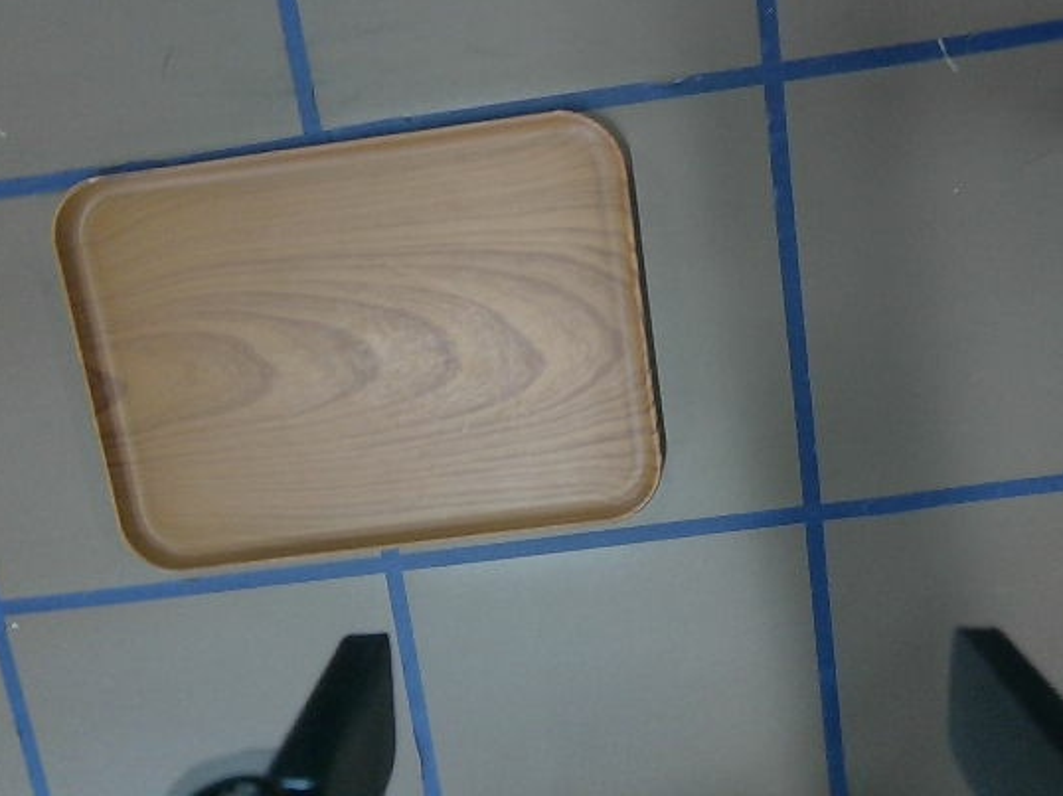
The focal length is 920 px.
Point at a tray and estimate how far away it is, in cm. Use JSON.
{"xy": [358, 342], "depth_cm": 50.3}
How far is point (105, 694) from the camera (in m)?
0.551
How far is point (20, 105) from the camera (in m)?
0.486
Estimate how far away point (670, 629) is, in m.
0.532
